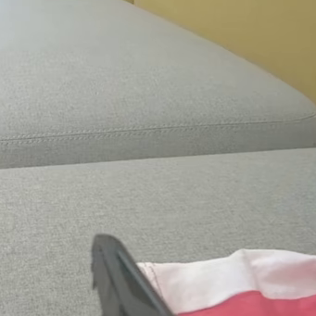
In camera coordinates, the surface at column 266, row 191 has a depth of 395 mm.
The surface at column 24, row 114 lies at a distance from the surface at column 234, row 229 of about 352 mm.
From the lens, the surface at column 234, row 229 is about 333 mm away.
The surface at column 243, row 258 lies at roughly 262 mm from the camera.
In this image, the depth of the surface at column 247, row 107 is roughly 686 mm.
